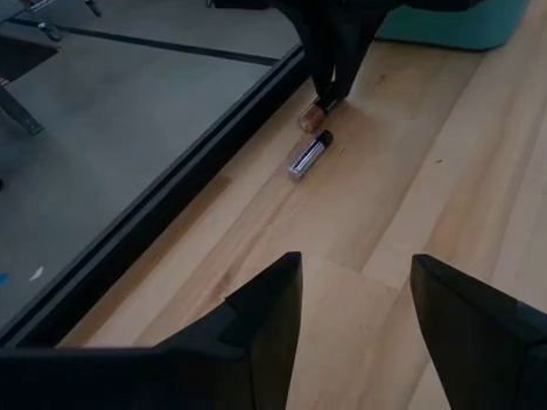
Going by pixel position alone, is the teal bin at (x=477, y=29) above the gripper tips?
Yes.
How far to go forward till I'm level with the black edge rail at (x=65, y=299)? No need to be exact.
The black edge rail at (x=65, y=299): 8 centimeters.
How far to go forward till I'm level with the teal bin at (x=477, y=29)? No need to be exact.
The teal bin at (x=477, y=29): 22 centimeters.
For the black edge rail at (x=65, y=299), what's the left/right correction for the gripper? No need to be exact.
Estimate: 15 centimeters left.
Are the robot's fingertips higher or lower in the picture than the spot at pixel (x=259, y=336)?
The robot's fingertips are higher in the picture.
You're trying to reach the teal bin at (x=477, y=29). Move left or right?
The teal bin at (x=477, y=29)? right.
